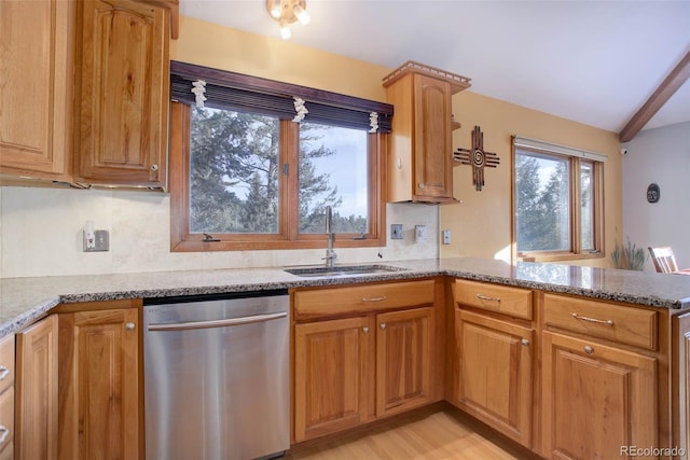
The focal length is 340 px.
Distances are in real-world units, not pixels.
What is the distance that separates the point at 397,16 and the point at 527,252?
2486 mm

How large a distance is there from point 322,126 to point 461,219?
4.68 ft

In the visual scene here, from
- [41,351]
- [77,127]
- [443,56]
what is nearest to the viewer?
[41,351]

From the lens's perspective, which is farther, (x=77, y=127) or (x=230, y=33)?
(x=230, y=33)

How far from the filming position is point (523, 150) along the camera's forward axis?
3387 mm

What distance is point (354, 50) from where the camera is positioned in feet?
7.89

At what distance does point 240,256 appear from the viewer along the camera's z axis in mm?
2068

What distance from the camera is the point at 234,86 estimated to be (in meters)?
2.03

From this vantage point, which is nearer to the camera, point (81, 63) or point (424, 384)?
point (81, 63)

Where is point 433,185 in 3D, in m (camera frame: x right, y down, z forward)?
(0.63, -0.31, 2.40)

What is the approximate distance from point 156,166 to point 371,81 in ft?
5.42

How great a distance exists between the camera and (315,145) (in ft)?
7.80

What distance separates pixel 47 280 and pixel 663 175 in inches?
219

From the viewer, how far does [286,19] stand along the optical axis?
2.02 metres

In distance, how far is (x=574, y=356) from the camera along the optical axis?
55.8 inches

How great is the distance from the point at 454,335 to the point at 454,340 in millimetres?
32

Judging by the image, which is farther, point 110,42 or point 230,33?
point 230,33

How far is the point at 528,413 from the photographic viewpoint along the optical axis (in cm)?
159

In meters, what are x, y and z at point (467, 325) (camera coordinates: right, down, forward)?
(0.69, 0.54, 1.91)

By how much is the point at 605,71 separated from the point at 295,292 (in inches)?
137

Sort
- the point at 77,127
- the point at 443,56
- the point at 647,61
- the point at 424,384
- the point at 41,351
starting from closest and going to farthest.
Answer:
the point at 41,351
the point at 77,127
the point at 424,384
the point at 443,56
the point at 647,61

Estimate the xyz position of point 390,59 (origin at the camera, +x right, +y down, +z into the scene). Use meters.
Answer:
(0.35, -1.28, 2.55)

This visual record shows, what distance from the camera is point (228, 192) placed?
2105mm
